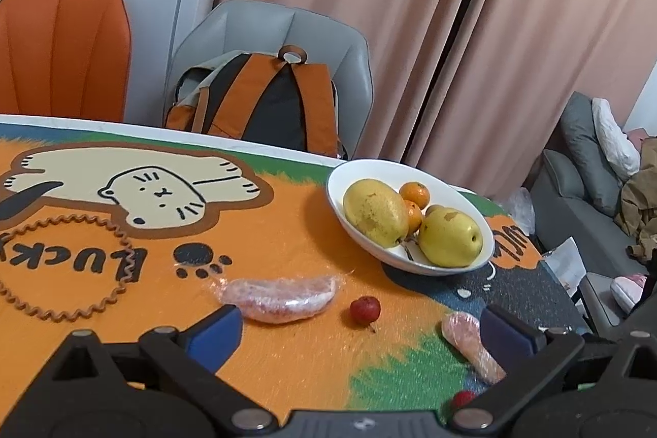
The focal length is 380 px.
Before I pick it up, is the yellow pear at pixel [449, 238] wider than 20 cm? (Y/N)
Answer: N
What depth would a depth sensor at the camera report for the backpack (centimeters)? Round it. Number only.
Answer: 69
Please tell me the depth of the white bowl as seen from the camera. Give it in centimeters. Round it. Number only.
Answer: 47
